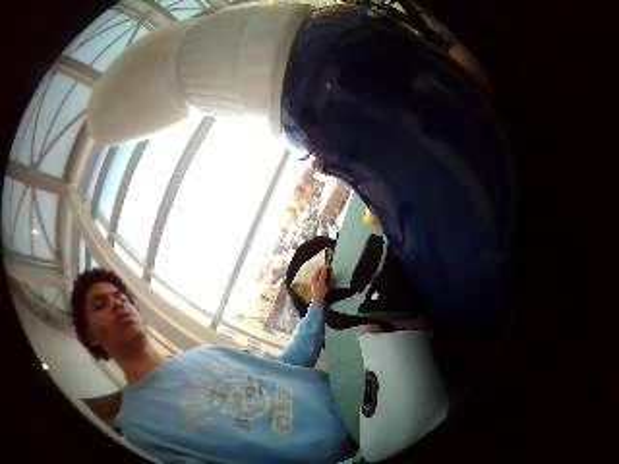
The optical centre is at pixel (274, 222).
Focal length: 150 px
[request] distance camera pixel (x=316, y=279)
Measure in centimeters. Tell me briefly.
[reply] 50.0cm, roughly.
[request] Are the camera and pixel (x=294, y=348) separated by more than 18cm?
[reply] yes
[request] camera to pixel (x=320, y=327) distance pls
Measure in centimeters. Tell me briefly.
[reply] The depth is 41.2cm.
